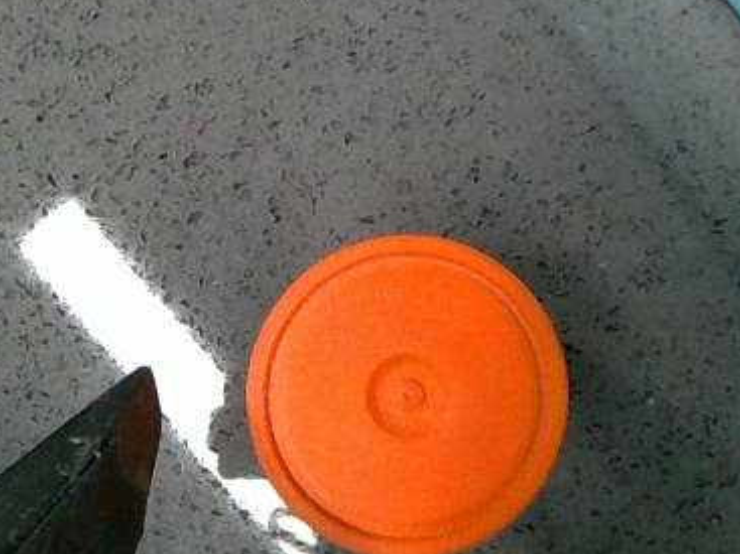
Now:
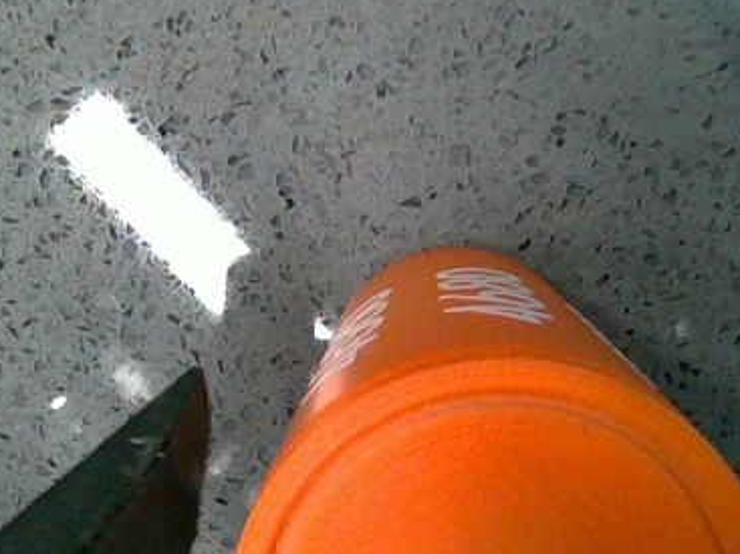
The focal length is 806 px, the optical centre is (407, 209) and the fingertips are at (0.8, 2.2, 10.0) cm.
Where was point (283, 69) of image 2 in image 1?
[277, 121]
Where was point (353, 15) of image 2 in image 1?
[329, 85]
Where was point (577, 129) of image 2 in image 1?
[488, 170]
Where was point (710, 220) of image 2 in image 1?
[585, 238]
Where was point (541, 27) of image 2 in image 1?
[463, 97]
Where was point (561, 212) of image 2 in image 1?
[477, 230]
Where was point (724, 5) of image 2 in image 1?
[592, 86]
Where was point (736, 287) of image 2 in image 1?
[606, 287]
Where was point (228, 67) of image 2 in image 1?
[237, 119]
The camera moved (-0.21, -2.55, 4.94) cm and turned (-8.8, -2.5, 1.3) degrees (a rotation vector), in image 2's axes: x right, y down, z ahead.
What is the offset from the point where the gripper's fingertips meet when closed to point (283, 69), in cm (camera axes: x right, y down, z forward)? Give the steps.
Same point in image 1: (277, 121)
Lens distortion: small
With the camera's turn undone = (277, 121) rotated by (8.8, 2.5, -1.3) degrees = (306, -4)
Shift in y = -4 - 69 = -73 px
Pixels from centre = -4 - 209 = -213 px
Depth = (focal length × move down - pixels from centre × move ahead) / shift = (806 × (-2.55) - (-213) × 4.94) / (-73) = (-2055.3 - (-1052.22)) / (-73) = -1003.08 / (-73) = 13.7 cm
Right of the camera = (x - centre x) × depth / focal length = (283 - 407) × 13.7 / 806 = -2.1 cm
Down from the camera = (y - centre y) × depth / focal length = (69 - 209) × 13.7 / 806 = -2.4 cm
From the fingertips = (right, down, depth) - fingertips = (-2.1, -2.4, 13.7) - (0.8, 2.2, 10.0) = (-2.9, -4.6, 3.7) cm
Between the fingers? no
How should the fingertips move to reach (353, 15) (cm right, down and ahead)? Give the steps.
Same point in image 1: (329, 85)
Lens distortion: small
With the camera's turn undone = (329, 85) rotated by (8.8, 2.5, -1.3) degrees = (358, -44)
Shift in y = -44 - 15 = -59 px
Pixels from centre = -44 - 209 = -253 px
Depth = (focal length × move down - pixels from centre × move ahead) / shift = (806 × (-2.55) - (-253) × 4.94) / (-59) = (-2055.3 - (-1249.82)) / (-59) = -805.48 / (-59) = 13.7 cm
Right of the camera = (x - centre x) × depth / focal length = (353 - 407) × 13.7 / 806 = -0.9 cm
Down from the camera = (y - centre y) × depth / focal length = (15 - 209) × 13.7 / 806 = -3.3 cm
From the fingertips = (right, down, depth) - fingertips = (-0.9, -3.3, 13.7) - (0.8, 2.2, 10.0) = (-1.7, -5.5, 3.7) cm
Between the fingers? no
